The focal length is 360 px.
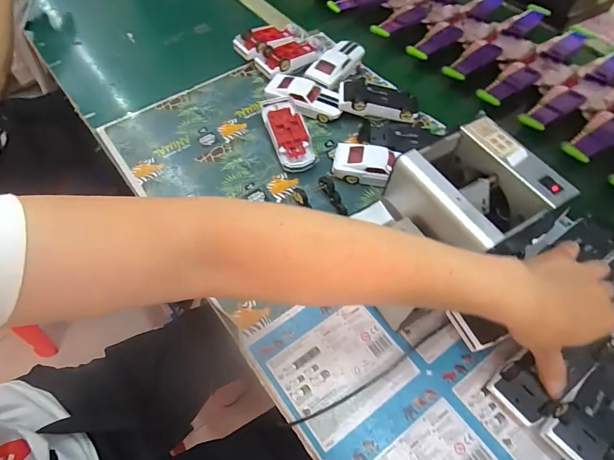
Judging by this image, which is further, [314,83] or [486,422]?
[314,83]

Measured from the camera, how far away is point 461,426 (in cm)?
35.7

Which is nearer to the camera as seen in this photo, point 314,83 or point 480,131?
point 480,131

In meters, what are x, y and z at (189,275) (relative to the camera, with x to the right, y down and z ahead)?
(-0.079, 0.031, 0.234)

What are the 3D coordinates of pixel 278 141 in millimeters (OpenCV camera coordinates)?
(-43, -130, 546)

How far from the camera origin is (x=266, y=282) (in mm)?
250

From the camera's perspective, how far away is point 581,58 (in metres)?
0.689

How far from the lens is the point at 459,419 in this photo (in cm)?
36.0

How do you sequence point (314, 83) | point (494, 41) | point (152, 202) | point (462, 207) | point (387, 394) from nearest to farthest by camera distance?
1. point (152, 202)
2. point (462, 207)
3. point (387, 394)
4. point (314, 83)
5. point (494, 41)

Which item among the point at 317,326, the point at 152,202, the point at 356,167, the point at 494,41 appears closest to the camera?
the point at 152,202

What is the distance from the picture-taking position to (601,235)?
0.453m

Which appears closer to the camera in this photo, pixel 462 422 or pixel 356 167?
pixel 462 422

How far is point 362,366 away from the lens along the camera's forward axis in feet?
1.276

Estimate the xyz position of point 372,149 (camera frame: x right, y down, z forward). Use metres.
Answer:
(0.092, -0.111, 0.521)

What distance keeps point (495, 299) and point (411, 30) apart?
611 millimetres

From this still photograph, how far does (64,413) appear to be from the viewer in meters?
0.442

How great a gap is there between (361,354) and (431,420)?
96 millimetres

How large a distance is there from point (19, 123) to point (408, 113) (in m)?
0.805

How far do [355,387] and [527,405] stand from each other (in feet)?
0.557

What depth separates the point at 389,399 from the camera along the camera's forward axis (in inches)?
14.59

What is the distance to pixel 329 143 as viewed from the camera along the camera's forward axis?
0.573 meters

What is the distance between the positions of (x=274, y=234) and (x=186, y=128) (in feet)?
1.410

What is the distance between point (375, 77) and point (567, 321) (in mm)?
513
